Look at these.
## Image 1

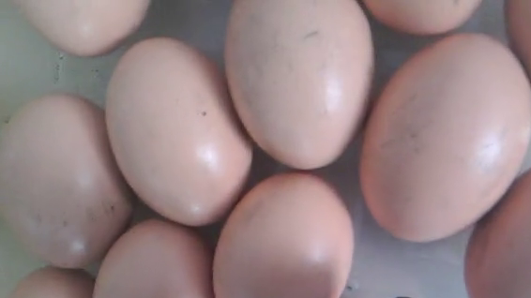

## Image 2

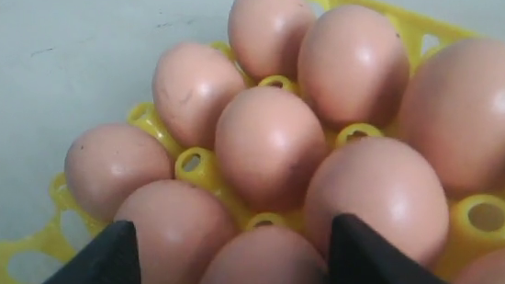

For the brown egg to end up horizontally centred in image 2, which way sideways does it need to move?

left

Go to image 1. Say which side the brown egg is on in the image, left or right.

right

